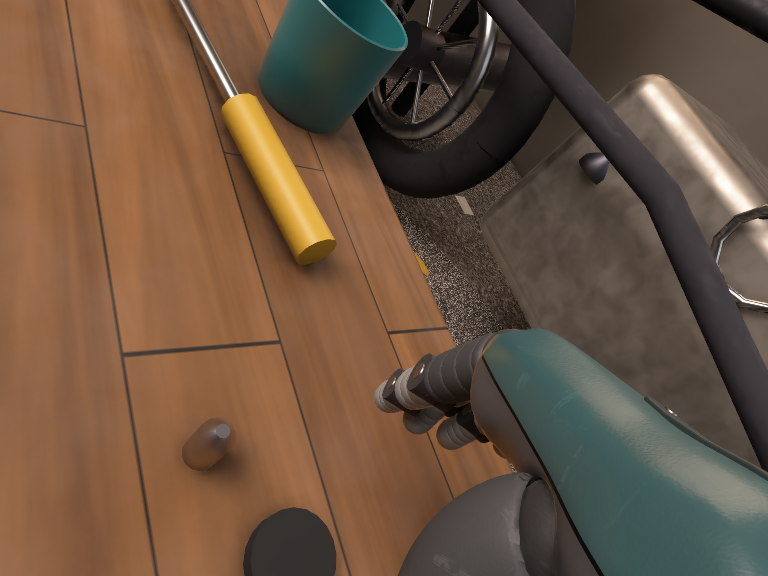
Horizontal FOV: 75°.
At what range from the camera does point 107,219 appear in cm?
25.5

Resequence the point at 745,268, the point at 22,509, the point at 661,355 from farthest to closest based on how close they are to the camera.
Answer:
the point at 661,355 > the point at 745,268 > the point at 22,509

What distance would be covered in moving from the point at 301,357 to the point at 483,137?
1.187 m

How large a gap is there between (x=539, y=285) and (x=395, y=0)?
1012mm

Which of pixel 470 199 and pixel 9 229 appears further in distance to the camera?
pixel 470 199

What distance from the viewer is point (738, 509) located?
6.7 centimetres

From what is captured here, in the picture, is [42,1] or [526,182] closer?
[42,1]

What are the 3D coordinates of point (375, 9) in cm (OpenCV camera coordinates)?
(-0.7, -22.2, 39.8)

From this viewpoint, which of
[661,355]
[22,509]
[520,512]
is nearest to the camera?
[520,512]

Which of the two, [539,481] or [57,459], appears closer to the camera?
[539,481]

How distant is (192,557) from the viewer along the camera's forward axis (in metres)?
0.197

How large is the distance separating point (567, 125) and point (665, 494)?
8.747 ft

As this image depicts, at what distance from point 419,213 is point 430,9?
0.675 m

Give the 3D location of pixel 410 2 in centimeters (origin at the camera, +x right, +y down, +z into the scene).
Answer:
(8.9, -96.1, 168.0)

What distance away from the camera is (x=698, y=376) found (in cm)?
100.0

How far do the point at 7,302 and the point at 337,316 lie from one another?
165mm

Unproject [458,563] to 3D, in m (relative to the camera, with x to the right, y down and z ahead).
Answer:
(0.014, 0.050, 0.091)

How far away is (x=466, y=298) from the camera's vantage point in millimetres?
1753

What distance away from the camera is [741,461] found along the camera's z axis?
79 mm

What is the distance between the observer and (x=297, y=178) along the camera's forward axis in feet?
1.040

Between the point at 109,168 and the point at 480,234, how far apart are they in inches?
73.90

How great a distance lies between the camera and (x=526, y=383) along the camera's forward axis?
0.368 ft

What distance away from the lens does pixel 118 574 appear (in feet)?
0.593
